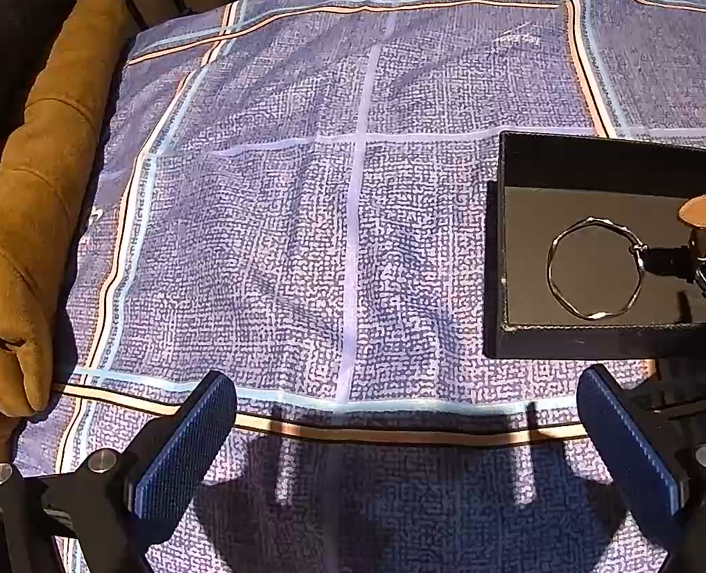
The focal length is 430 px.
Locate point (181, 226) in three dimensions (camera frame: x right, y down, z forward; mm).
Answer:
(-104, -34, 240)

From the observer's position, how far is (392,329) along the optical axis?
186 millimetres

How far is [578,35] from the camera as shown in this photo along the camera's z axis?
23.3 centimetres

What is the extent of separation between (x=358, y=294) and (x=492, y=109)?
5.40 inches

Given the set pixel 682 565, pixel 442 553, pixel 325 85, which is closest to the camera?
pixel 682 565

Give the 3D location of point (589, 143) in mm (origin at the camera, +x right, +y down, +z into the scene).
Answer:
(106, -64, 164)

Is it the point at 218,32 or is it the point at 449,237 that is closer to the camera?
the point at 449,237

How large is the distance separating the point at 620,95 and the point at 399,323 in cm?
20.4

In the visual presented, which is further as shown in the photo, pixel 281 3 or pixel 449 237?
pixel 281 3

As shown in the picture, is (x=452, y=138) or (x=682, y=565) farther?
(x=452, y=138)

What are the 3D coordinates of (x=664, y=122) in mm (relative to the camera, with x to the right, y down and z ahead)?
(192, -100, 199)

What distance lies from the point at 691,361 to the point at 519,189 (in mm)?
125

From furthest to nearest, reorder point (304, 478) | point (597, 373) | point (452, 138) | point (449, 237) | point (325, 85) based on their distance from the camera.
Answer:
point (325, 85)
point (452, 138)
point (449, 237)
point (304, 478)
point (597, 373)

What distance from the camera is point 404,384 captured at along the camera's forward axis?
6.84 inches

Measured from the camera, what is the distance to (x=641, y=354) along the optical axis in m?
0.150

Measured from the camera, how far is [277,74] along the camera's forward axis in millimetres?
280

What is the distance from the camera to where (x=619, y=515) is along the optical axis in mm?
131

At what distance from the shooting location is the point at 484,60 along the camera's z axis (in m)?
0.240

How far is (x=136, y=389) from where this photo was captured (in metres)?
0.201

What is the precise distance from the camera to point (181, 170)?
0.849 feet

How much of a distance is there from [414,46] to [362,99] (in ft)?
0.198

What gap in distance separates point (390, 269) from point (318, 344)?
0.158 ft

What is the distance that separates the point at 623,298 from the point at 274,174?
0.198 metres
